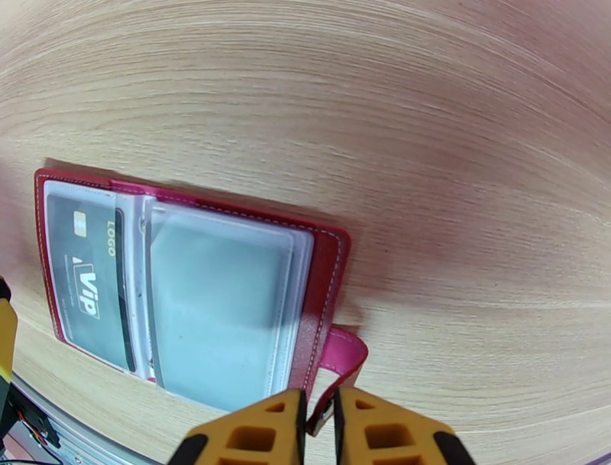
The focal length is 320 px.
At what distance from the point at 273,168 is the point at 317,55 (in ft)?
0.140

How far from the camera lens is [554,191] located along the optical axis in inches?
4.00

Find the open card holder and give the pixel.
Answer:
(324, 268)

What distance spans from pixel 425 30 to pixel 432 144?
43 millimetres

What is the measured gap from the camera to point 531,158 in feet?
0.325

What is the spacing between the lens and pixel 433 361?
0.422 ft

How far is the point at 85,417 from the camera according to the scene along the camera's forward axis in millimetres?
177

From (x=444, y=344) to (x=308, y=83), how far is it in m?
0.116

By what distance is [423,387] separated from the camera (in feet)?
0.438

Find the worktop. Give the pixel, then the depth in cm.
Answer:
[421,92], 9.6 cm

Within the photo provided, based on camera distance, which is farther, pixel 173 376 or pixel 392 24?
pixel 173 376

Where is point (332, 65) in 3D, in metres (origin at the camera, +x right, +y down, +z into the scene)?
(0.005, -0.059, 0.096)

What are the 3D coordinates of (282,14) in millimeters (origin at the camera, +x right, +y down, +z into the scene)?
(-12, -79, 91)

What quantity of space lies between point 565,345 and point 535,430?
0.078 meters

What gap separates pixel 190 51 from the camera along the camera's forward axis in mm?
96

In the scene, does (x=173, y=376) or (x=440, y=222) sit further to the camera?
(x=173, y=376)

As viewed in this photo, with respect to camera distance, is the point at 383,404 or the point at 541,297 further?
the point at 541,297

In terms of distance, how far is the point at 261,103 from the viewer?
10.2 cm

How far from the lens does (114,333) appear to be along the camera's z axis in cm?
12.8
